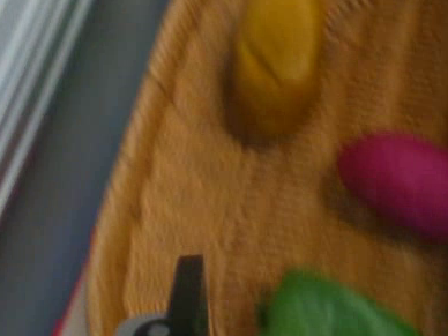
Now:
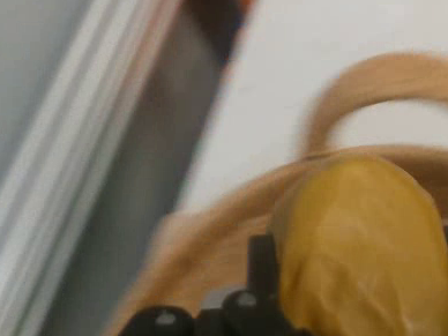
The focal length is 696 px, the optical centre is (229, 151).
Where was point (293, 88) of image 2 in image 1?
out of view
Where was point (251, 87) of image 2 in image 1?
out of view
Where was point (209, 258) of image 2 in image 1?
out of view
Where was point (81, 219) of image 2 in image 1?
out of view
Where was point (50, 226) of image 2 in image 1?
out of view
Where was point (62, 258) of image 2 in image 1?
[90, 0]
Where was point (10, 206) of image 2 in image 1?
out of view
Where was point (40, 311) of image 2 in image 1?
[70, 44]
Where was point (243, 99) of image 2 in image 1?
out of view
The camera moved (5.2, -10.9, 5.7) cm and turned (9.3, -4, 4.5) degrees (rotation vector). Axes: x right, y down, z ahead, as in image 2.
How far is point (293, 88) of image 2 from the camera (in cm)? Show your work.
In image 1: out of view, so can't triangulate
Depth ≈ 49.8 cm
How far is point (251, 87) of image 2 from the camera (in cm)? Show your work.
In image 1: out of view, so can't triangulate
Depth ≈ 51.3 cm
